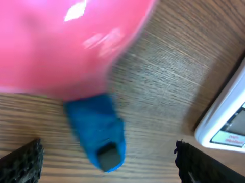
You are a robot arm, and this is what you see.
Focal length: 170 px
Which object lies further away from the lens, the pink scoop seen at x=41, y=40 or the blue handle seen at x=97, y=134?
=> blue handle
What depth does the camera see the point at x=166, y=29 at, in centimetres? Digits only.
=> 9.7
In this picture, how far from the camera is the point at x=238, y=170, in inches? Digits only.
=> 10.1
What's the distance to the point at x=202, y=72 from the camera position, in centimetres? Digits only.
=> 12.6
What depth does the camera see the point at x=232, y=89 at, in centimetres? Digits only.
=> 13.2
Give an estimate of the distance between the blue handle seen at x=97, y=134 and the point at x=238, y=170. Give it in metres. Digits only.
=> 0.266
